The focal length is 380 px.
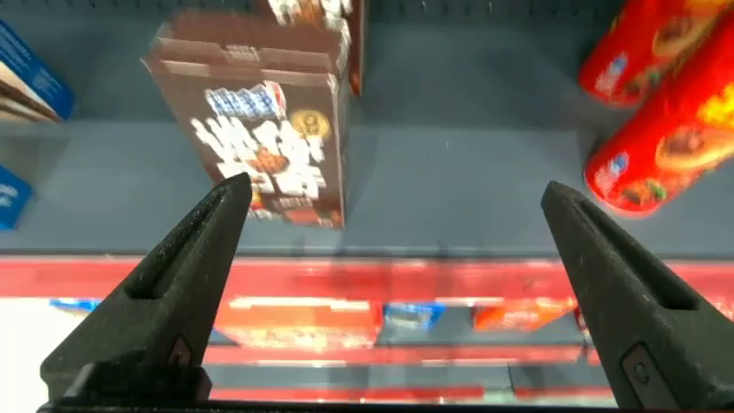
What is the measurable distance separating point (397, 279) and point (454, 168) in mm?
115

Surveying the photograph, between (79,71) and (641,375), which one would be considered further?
(79,71)

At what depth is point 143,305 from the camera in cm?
7.4

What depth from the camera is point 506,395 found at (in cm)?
103.4

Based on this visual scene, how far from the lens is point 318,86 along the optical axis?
0.585 ft

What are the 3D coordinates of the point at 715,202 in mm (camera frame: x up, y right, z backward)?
(9, 320, -339)

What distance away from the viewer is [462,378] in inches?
41.60

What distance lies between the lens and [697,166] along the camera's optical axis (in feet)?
0.84

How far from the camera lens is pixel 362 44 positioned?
0.34 m

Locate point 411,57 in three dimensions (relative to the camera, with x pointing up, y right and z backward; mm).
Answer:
(169, 49, -410)

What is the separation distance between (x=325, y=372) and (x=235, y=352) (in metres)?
0.45

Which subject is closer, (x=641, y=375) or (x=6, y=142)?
(x=641, y=375)

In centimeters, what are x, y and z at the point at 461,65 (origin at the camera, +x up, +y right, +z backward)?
(15.9, 10.3, -40.4)

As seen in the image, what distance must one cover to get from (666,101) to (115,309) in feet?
1.04

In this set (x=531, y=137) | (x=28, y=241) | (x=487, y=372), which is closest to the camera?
(x=28, y=241)

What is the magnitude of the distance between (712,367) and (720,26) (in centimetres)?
24.7

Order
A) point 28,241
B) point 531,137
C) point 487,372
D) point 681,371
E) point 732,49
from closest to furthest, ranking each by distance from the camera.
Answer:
point 681,371 → point 732,49 → point 28,241 → point 531,137 → point 487,372

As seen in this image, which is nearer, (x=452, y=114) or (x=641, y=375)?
(x=641, y=375)

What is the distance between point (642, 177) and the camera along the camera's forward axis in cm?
28.1

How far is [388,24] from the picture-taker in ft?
1.43

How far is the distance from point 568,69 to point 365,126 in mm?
239

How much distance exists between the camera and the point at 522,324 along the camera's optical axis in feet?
2.06

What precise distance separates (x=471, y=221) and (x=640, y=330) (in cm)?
23.5
